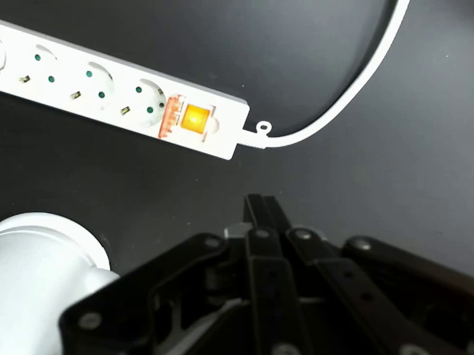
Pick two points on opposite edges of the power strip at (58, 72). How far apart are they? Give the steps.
Physical size ≈ 5.1 cm
Edge pixels: (49, 105), (68, 43)
Size in the image = √((68 - 49)² + (105 - 43)²) = 65 px
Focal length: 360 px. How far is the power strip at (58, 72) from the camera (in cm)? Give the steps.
Depth = focal length × physical size / size in the image = 360 × 5.1 / 65 = 28.2 cm
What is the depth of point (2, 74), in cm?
28.0
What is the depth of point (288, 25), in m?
0.308
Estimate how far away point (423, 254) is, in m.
0.398
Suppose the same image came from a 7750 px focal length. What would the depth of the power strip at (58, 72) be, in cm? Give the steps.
Depth = focal length × physical size / size in the image = 7750 × 5.1 / 65 = 608.1 cm
